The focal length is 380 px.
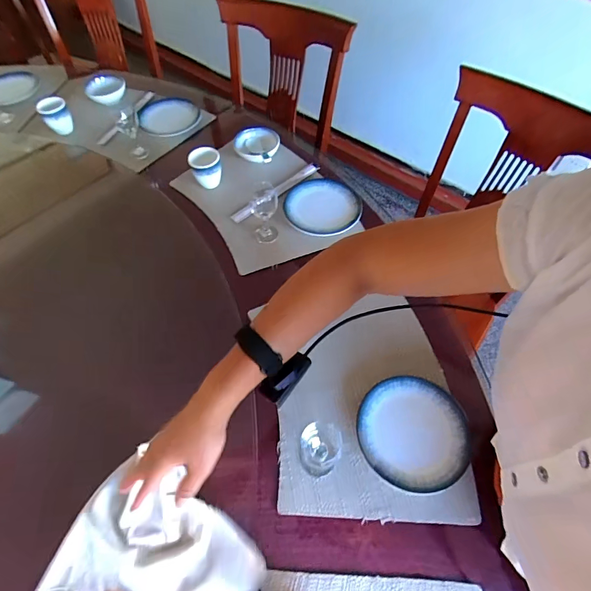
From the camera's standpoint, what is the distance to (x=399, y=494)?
1.850 ft

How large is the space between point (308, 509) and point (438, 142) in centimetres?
203.2

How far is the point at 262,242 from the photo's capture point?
0.836 meters

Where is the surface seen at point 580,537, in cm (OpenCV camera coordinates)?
(19.1, 16.3, 25.4)

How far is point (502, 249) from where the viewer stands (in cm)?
30.9

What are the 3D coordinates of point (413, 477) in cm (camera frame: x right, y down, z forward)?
(17.9, 27.6, 57.2)

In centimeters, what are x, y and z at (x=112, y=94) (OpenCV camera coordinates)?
(-52.1, -57.2, 107.5)

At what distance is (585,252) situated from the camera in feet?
0.832

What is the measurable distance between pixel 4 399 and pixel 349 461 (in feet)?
2.072

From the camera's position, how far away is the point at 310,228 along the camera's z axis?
85.0 cm

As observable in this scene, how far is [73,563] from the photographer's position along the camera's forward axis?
0.491 meters

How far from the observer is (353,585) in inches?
20.18

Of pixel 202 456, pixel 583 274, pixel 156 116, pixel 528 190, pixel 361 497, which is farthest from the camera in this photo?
pixel 156 116

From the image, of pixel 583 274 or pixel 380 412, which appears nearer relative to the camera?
pixel 583 274

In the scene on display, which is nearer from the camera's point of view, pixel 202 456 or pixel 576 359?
pixel 576 359

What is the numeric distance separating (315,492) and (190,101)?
107.7 centimetres

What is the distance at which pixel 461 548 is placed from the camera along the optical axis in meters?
0.548

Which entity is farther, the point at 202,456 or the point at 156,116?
the point at 156,116

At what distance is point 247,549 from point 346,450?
0.652 feet

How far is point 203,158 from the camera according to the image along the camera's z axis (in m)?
0.884

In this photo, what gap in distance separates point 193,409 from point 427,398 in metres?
0.405

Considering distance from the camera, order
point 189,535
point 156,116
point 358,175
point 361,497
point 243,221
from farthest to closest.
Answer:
point 358,175 → point 156,116 → point 243,221 → point 361,497 → point 189,535

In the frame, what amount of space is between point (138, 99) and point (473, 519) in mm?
1299
